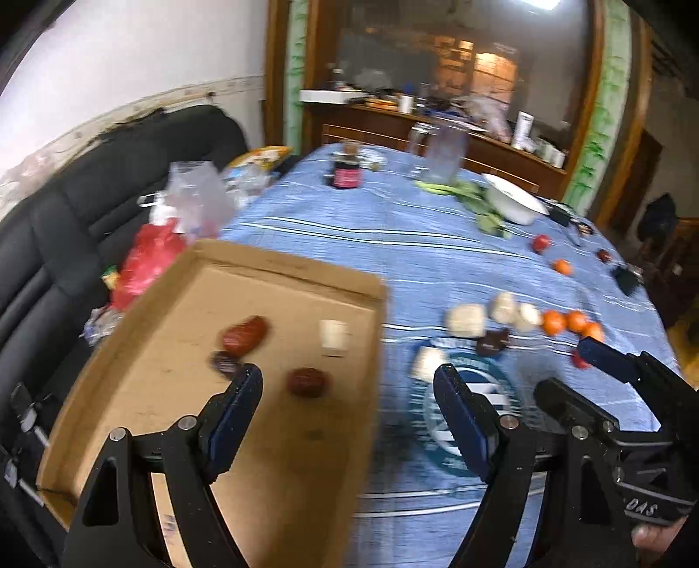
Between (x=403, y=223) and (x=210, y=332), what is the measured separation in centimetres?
27.9

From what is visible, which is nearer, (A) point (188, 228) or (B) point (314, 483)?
(B) point (314, 483)

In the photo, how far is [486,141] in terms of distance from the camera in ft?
2.652

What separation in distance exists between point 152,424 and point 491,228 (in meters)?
0.510

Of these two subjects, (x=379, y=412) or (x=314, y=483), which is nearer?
(x=314, y=483)

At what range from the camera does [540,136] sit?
2.704 feet

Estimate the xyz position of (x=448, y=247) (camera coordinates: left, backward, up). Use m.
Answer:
(-0.138, -0.350, 0.065)

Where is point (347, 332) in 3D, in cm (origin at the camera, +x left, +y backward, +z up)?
(0.1, -24.1, -3.4)

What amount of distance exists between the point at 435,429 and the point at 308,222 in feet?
0.951

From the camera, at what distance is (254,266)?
271mm

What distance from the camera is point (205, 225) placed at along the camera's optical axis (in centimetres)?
63.5

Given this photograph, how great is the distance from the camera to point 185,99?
849mm

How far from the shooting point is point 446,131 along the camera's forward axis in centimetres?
42.1

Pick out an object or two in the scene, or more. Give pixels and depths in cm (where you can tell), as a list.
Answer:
- small dark date [224, 362]: 18.1 cm
- round red date [306, 381]: 18.5 cm
- clear jug [441, 153]
- pale chunk [333, 334]: 20.9 cm
- shallow cardboard tray [279, 266]: 26.4 cm
- blue striped cloth [415, 244]: 35.0 cm

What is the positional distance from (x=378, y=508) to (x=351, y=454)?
0.047m

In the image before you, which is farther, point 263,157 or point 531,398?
point 263,157

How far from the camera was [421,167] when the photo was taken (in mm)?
503

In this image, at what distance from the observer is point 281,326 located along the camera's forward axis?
0.766 feet
